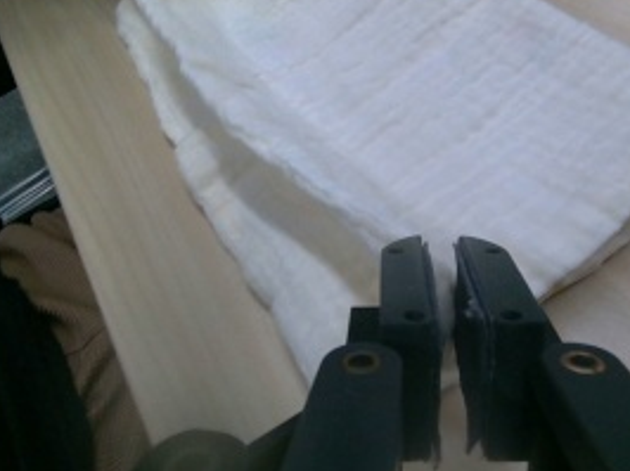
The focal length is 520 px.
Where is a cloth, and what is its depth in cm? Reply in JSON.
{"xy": [427, 95], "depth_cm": 18.5}
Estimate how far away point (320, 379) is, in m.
0.067
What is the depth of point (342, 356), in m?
0.072
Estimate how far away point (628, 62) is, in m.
0.160
